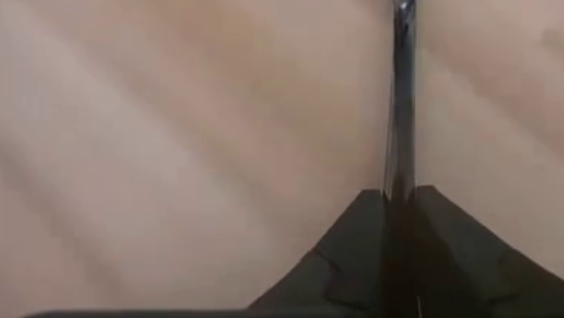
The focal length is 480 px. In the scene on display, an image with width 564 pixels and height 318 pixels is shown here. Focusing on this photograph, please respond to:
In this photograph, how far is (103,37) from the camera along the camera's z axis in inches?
4.55

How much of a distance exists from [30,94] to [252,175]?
5.5cm

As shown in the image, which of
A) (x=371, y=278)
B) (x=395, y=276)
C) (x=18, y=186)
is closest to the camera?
(x=371, y=278)

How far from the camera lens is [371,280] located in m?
0.065

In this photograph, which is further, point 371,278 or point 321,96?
point 321,96

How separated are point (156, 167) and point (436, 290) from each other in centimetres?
6.4

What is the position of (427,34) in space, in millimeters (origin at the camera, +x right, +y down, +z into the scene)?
(34, -29, 106)

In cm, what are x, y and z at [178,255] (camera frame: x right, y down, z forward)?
(-2.1, 2.0, 10.5)

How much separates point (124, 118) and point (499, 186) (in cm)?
8.4

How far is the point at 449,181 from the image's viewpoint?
0.099 meters

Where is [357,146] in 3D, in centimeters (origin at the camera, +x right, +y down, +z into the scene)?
(1.6, -0.3, 10.3)

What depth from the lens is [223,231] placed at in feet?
0.342

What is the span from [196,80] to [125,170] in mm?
25

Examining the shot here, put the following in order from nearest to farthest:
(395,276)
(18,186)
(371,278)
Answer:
1. (371,278)
2. (395,276)
3. (18,186)

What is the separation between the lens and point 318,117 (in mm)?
105

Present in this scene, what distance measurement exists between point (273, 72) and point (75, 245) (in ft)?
0.182

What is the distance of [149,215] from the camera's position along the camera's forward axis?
0.107m

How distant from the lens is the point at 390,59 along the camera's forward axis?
0.106 metres

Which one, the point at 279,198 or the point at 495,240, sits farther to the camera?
the point at 279,198

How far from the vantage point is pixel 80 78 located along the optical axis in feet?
0.377

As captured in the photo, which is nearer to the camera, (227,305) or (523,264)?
(523,264)

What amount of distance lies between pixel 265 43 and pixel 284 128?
0.021 m

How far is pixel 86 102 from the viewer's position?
114 millimetres
